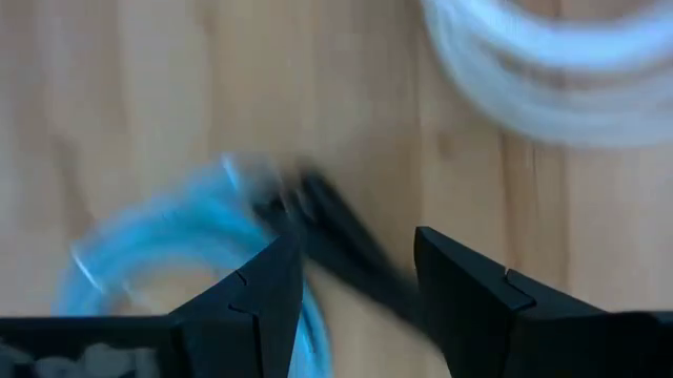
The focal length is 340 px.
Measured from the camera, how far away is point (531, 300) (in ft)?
0.209

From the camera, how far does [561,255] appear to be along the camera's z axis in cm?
13.7

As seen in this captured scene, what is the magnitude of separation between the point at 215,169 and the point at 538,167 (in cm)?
13.7

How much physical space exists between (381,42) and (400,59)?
0.034 feet

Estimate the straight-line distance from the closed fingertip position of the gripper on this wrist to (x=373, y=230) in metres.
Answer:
0.037

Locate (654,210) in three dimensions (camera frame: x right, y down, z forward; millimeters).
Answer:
(124, 9, 131)

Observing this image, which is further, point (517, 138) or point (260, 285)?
point (517, 138)

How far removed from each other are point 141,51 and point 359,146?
0.355 feet

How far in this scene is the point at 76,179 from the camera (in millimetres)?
164

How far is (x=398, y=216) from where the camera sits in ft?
0.473

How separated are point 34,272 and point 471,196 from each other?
0.705ft

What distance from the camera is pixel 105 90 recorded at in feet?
0.518

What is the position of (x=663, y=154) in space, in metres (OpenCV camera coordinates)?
(0.125, -0.013, 0.129)

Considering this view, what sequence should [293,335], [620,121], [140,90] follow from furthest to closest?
[140,90] > [620,121] > [293,335]

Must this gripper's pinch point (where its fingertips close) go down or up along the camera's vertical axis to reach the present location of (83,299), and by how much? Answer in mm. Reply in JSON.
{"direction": "down", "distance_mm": 37}

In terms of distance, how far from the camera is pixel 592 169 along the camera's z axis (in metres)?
0.133

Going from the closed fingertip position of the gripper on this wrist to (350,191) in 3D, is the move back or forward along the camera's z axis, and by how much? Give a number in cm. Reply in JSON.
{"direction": "forward", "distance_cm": 3.7}

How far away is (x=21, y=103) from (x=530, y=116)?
232 mm

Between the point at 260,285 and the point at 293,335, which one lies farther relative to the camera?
the point at 293,335

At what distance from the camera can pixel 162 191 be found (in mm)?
158

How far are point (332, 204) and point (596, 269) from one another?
0.110 m

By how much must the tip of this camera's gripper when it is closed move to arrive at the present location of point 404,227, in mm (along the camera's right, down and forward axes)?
(18, -2, 35)

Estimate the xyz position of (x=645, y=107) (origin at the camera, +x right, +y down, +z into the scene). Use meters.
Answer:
(0.118, -0.031, 0.128)

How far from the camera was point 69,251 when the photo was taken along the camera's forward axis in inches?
6.58

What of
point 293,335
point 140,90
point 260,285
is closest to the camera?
point 260,285

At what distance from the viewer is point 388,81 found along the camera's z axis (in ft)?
0.461

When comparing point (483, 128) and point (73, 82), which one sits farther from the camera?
point (73, 82)
